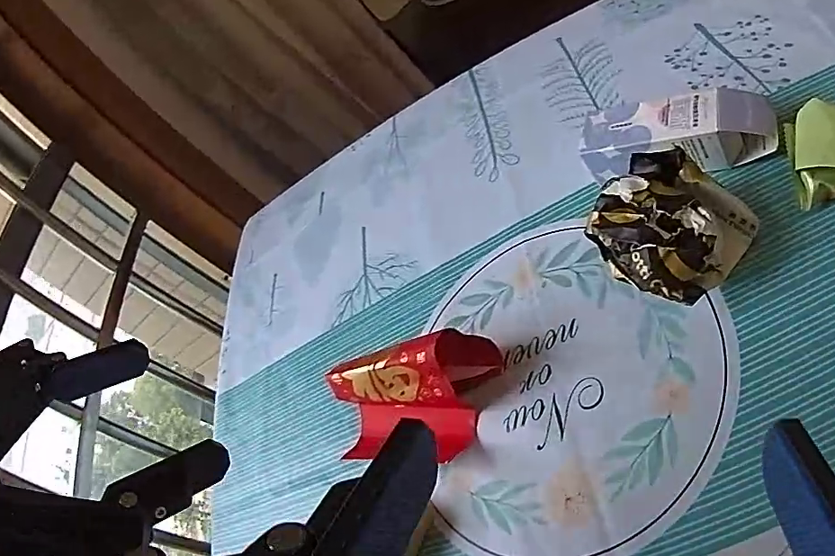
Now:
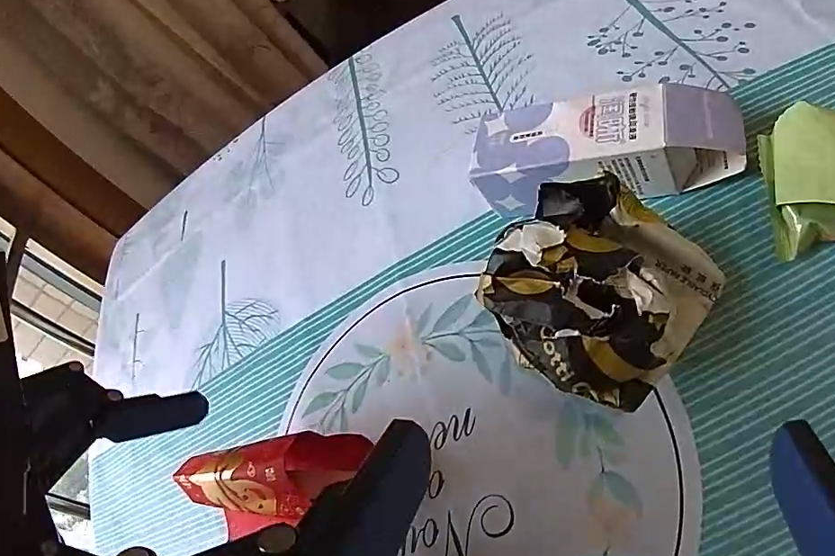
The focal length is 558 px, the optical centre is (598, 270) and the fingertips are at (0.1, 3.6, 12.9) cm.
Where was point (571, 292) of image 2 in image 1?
[651, 221]
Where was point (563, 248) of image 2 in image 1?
[647, 192]
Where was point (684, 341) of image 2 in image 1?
[730, 266]
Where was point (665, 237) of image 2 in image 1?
[716, 190]
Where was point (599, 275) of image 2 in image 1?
[670, 210]
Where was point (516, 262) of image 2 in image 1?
[614, 202]
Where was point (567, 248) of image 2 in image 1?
[649, 192]
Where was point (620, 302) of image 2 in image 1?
[684, 228]
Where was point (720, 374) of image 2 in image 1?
[755, 289]
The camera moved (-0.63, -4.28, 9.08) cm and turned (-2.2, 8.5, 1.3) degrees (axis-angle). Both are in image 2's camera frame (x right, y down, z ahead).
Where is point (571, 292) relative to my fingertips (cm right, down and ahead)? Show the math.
Same point in image 1: (651, 221)
Lens distortion: small
Without the rotation = (651, 221) rotated by (2.2, -8.5, -1.3) degrees = (567, 199)
Parallax in y = 199 - 292 = -93 px
Pixels from centre = 199 - 270 = -71 px
Depth = (focal length · move down - pixels from centre · move ahead) / parallax = (558 · (-4.28) - (-71) · 9.08) / (-93) = (-2388.24 - (-644.68)) / (-93) = -1743.56 / (-93) = 18.7 cm
Right of the camera = (x - centre x) · depth / focal length = (571 - 598) · 18.7 / 558 = -0.9 cm
Down from the camera = (y - centre y) · depth / focal length = (292 - 270) · 18.7 / 558 = 0.7 cm
Offset = (right, down, depth) - fingertips = (-0.9, 0.7, 18.7) - (0.1, 3.6, 12.9) = (-1.0, -2.9, 5.8) cm
Between the fingers? no
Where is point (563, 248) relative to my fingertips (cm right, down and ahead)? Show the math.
Same point in image 1: (647, 192)
Lens distortion: small
Without the rotation = (647, 192) rotated by (2.2, -8.5, -1.3) degrees = (562, 170)
Parallax in y = 170 - 248 = -78 px
Pixels from centre = 170 - 270 = -100 px
Depth = (focal length · move down - pixels from centre · move ahead) / parallax = (558 · (-4.28) - (-100) · 9.08) / (-78) = (-2388.24 - (-908)) / (-78) = -1480.24 / (-78) = 19.0 cm
Right of the camera = (x - centre x) · depth / focal length = (563 - 598) · 19.0 / 558 = -1.2 cm
Down from the camera = (y - centre y) · depth / focal length = (248 - 270) · 19.0 / 558 = -0.7 cm
Offset = (right, down, depth) - fingertips = (-1.2, -0.7, 19.0) - (0.1, 3.6, 12.9) = (-1.3, -4.3, 6.1) cm
Between the fingers? no
